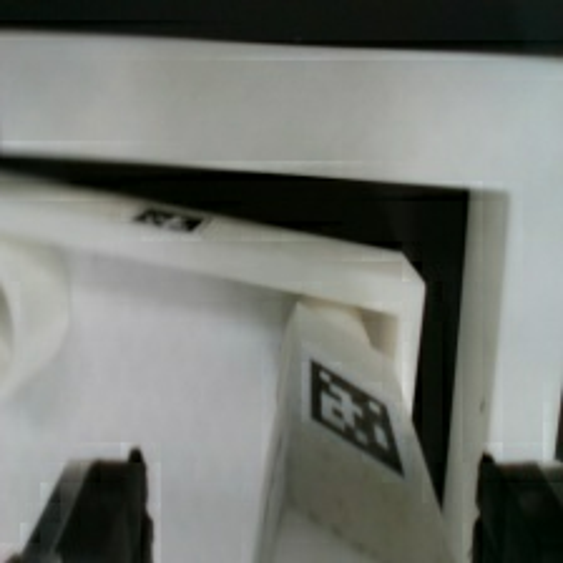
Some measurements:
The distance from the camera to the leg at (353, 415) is 89 mm.
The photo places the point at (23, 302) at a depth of 138 mm.
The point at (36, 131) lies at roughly 122 mm from the camera.
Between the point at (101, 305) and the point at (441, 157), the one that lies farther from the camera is the point at (101, 305).
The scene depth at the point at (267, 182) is 146 mm.
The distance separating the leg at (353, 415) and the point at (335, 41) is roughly 81 mm.
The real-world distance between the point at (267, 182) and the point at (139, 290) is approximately 55 mm.
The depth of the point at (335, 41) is 139 mm.
